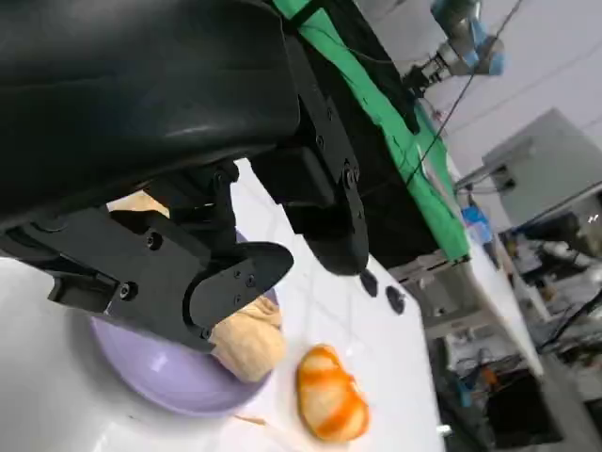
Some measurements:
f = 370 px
**Question:** Camera-to-surface at <557, 250> range?
**Answer:** 1.73m

**Question:** Camera-to-towel @ <247, 340> range?
**Answer:** 0.30m

**Question:** Camera-to-plate @ <173, 382> range?
**Answer:** 0.29m

**Question:** Camera-to-surface at <392, 28> range?
**Answer:** 1.81m

**Question:** Camera-to-surface at <463, 407> range?
**Answer:** 1.13m

**Question:** Camera-to-surface at <534, 319> range?
**Answer:** 2.19m

